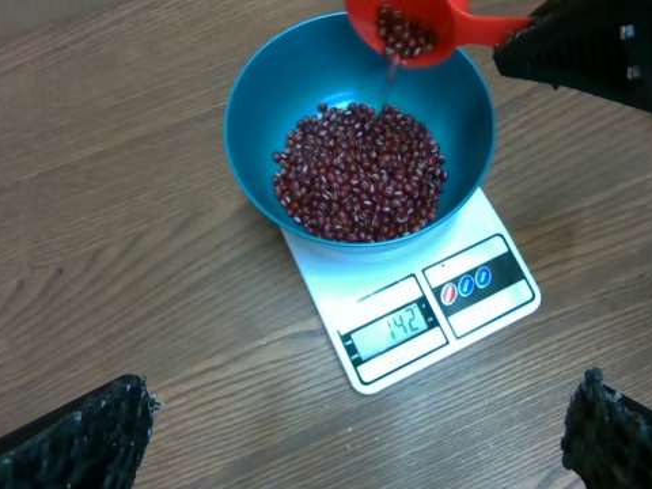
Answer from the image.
Point (283, 361) has a depth from the camera of 32.9 centimeters.
From the lens, point (563, 71) is about 19.7 centimeters away.
From the viewpoint of this photo, point (273, 173) is 32.7 centimeters away.
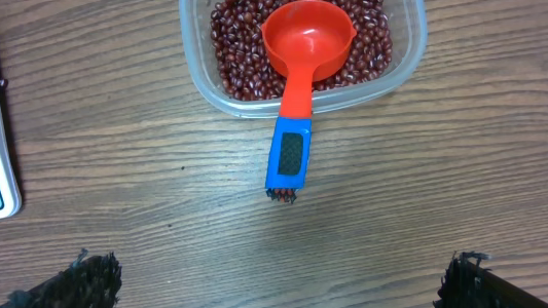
Point (417, 9) has a depth from the camera of 21.4 centimeters.
From the lens, point (466, 242) is about 28.4 centimeters away.
From the viewpoint of this photo, point (346, 206) is 28.9 centimeters away.
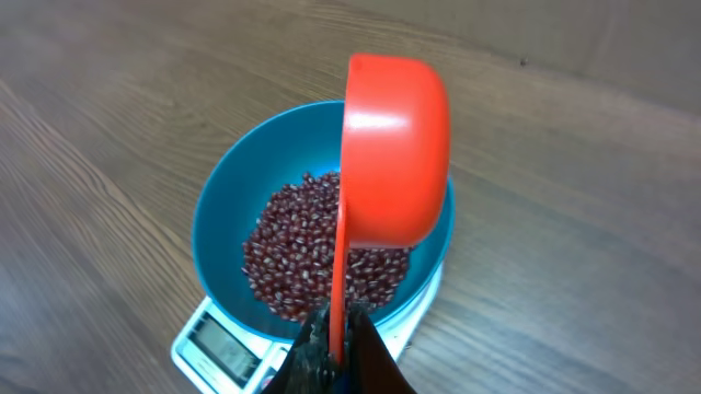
Point (176, 354) has a depth from the camera of 28.3 centimeters.
From the lens, point (239, 226) is about 27.2 centimeters away.
From the viewpoint of this photo, point (574, 187) is 30.8 centimeters away.
